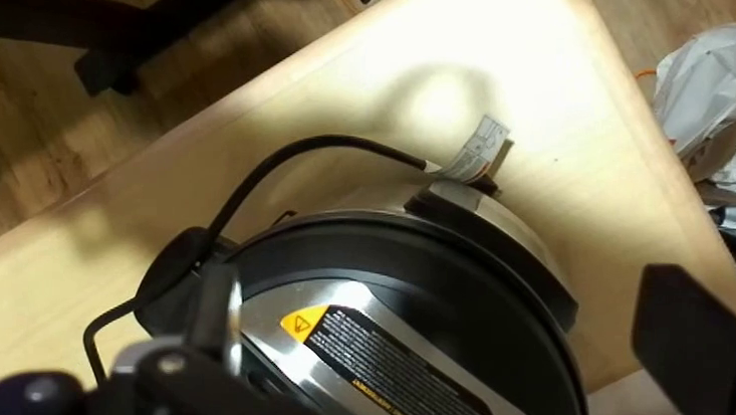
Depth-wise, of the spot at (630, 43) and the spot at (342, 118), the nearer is the spot at (342, 118).
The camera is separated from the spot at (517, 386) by 39 cm.
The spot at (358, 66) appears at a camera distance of 65 cm.
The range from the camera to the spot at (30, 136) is 158 cm.
